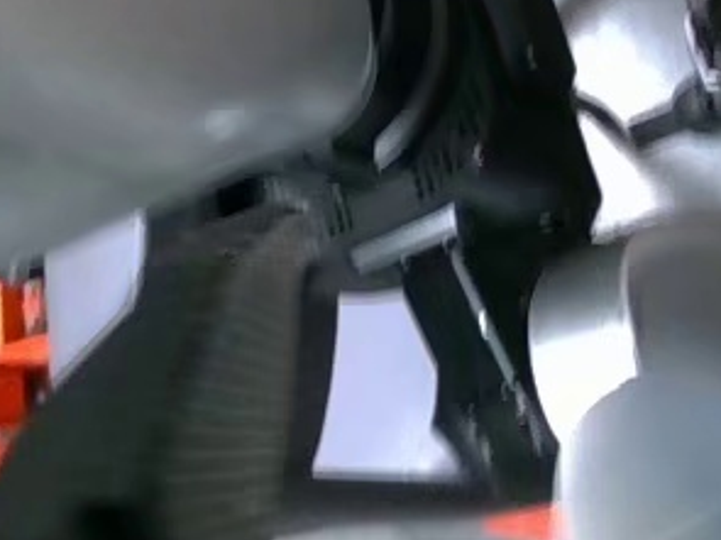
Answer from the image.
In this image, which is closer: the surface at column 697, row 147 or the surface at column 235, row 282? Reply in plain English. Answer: Closer: the surface at column 235, row 282
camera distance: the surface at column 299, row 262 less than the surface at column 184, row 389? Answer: Nope
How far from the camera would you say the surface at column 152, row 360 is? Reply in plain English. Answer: 7.3 cm.
